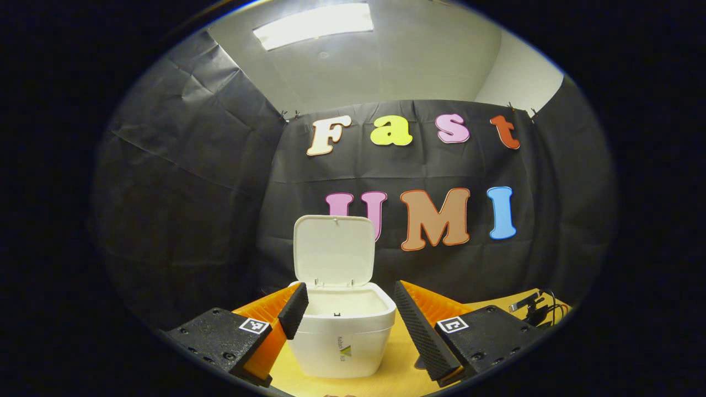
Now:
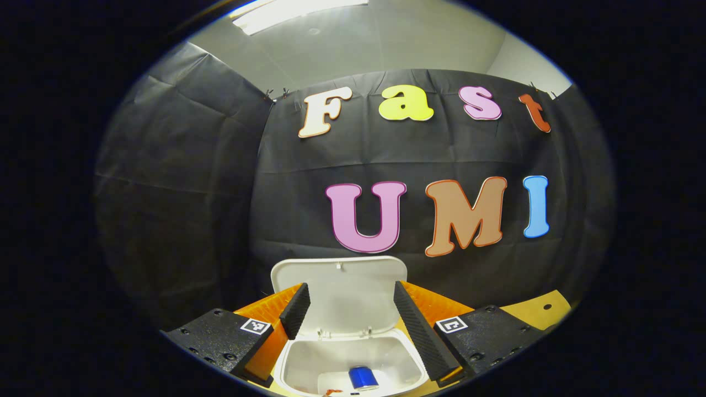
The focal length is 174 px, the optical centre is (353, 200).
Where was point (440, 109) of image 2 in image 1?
[418, 135]
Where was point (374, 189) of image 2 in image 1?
[362, 197]
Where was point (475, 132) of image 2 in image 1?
[444, 153]
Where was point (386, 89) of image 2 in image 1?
[377, 119]
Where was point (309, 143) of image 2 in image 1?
[314, 159]
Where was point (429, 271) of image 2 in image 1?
[406, 263]
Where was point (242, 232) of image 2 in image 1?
[253, 227]
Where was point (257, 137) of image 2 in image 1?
[272, 151]
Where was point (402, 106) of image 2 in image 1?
[389, 133]
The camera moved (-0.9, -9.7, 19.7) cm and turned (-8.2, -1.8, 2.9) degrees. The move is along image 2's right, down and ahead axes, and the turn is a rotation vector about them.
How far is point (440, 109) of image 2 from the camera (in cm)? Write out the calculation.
Same point in image 1: (418, 135)
Lens distortion: too large to triangulate
Depth by eye ~ 58.0 cm
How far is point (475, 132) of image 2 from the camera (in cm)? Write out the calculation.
Same point in image 1: (444, 153)
Lens distortion: too large to triangulate
Depth by eye ~ 52.2 cm
